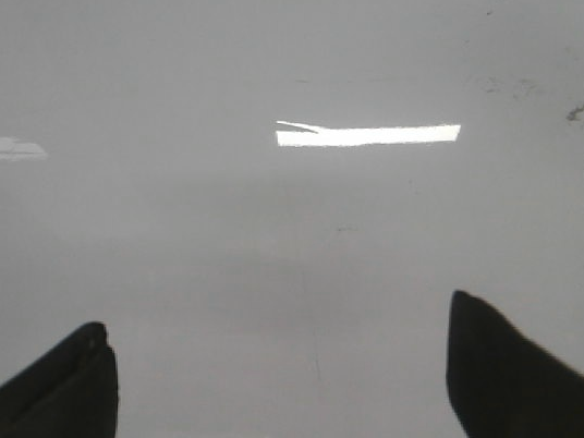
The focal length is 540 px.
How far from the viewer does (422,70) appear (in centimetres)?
35.1

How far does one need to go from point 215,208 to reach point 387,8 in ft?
0.57

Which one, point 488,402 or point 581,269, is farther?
point 581,269

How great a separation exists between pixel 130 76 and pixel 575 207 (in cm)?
30.6

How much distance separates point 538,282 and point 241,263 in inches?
7.73

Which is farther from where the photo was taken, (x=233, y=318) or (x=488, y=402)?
(x=233, y=318)

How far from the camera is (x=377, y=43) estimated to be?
0.35 meters

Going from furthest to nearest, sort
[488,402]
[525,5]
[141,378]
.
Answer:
[141,378] → [525,5] → [488,402]

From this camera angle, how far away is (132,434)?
0.39 metres

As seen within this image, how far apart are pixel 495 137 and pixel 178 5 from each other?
225 mm

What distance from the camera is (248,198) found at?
364mm

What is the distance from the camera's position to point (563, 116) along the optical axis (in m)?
0.35

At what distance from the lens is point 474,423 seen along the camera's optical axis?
10.6cm

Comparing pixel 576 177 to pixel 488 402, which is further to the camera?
pixel 576 177

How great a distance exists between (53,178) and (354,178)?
208mm

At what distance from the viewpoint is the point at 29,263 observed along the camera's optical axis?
38.0 centimetres

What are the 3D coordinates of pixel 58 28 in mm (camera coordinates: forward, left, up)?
(360, 159, 129)

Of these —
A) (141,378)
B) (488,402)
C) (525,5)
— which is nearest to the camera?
(488,402)

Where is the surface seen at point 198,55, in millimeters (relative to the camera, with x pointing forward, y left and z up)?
(357, 62, 110)

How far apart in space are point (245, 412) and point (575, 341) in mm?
226

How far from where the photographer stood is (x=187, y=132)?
36.2 cm

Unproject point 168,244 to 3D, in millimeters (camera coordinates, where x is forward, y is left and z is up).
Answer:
(370, 86, -18)

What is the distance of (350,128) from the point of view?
14.03 inches
